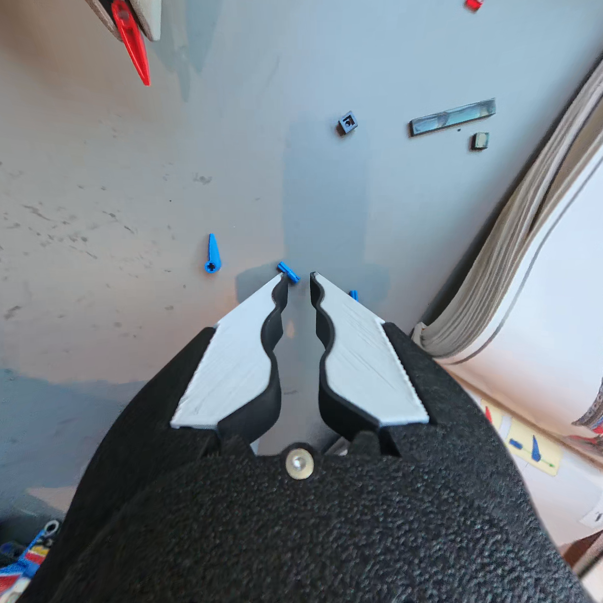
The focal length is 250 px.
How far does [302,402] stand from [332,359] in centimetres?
11.1

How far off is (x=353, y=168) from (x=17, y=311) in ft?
0.716

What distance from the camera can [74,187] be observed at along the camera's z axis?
0.140 m

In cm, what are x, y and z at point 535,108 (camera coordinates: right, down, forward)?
(13.3, -11.0, 14.5)

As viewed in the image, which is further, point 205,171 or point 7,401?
point 7,401

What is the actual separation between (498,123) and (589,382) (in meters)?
0.148

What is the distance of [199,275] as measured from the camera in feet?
0.509

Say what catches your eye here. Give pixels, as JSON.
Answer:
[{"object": "small blue pin", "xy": [289, 271]}]

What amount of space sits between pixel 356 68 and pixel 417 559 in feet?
0.628

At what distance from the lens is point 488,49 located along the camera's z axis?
5.39 inches

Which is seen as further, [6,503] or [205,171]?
[6,503]

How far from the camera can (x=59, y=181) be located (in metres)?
0.138

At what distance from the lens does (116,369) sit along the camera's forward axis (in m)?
0.165

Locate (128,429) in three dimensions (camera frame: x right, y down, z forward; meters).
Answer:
(-0.042, 0.031, 0.061)

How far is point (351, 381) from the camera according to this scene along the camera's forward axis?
7.4 cm

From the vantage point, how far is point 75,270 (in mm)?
149

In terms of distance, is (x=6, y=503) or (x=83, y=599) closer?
(x=83, y=599)

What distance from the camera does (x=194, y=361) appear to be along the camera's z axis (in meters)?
0.079
